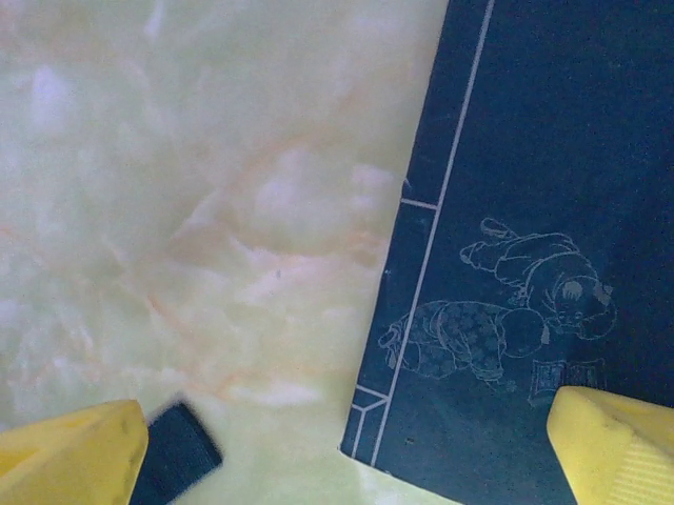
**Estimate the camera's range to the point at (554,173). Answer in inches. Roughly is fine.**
about 3in

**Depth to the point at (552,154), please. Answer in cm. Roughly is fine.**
about 9cm

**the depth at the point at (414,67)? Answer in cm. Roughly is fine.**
about 10cm

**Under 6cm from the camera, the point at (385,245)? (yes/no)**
no

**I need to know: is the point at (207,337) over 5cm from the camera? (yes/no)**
yes

